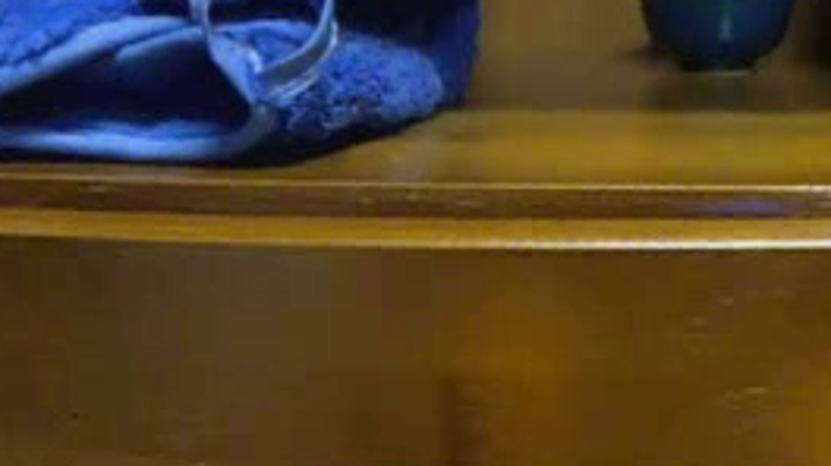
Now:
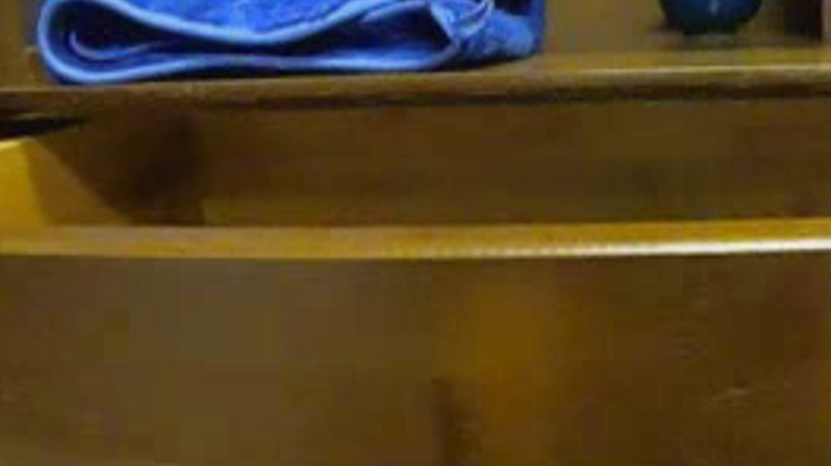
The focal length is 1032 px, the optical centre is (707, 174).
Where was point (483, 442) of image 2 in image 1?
moved
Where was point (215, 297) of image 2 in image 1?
moved
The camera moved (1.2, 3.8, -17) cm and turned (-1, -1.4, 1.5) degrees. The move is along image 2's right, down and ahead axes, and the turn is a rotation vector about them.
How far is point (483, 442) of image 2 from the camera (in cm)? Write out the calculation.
In image 1: it moved, so can't triangulate
Depth ≈ 15.6 cm
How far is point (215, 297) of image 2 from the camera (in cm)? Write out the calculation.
In image 1: it moved, so can't triangulate
Depth ≈ 15.0 cm
